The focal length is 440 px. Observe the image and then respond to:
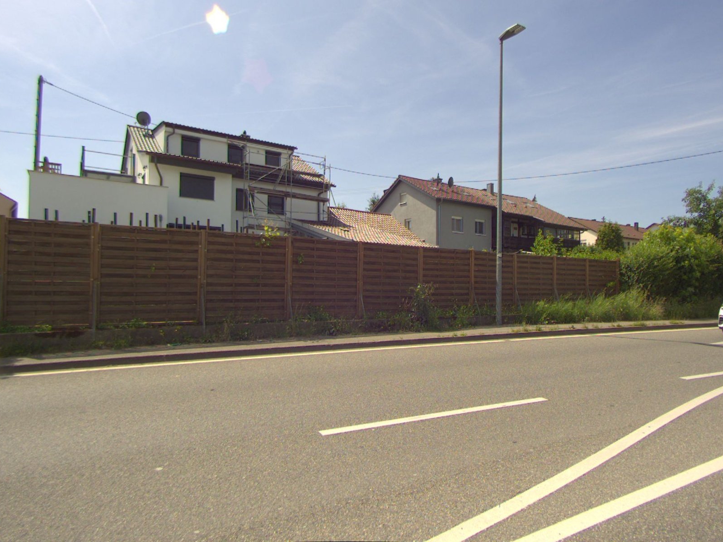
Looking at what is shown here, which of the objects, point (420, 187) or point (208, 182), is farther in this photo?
point (420, 187)

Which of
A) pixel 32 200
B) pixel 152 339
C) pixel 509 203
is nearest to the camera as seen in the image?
pixel 152 339

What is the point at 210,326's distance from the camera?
8.72 m

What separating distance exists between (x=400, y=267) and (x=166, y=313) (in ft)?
18.9

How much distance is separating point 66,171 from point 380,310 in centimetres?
1427

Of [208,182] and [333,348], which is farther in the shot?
[208,182]

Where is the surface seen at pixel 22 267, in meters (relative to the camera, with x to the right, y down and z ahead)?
(-5.73, -0.05, 7.39)

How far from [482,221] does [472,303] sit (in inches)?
1119

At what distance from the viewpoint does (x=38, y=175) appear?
54.9 ft

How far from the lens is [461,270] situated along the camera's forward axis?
12697mm

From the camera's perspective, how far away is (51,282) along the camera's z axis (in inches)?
300

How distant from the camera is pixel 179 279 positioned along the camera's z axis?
8710 mm

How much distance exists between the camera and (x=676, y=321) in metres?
14.2

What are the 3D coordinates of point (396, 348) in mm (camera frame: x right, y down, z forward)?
(666, 1420, 8463)

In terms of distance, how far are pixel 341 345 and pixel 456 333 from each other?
295 centimetres

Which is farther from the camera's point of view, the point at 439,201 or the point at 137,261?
the point at 439,201

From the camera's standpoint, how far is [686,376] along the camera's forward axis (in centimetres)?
682

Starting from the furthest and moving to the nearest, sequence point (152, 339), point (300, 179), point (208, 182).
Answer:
point (300, 179)
point (208, 182)
point (152, 339)

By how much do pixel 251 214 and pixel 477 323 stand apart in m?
17.4

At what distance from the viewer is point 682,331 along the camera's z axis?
40.6ft

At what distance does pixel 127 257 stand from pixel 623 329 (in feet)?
40.9

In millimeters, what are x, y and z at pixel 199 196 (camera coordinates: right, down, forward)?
(-8278, -3638, 22529)

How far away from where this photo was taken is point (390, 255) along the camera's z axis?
11408 millimetres
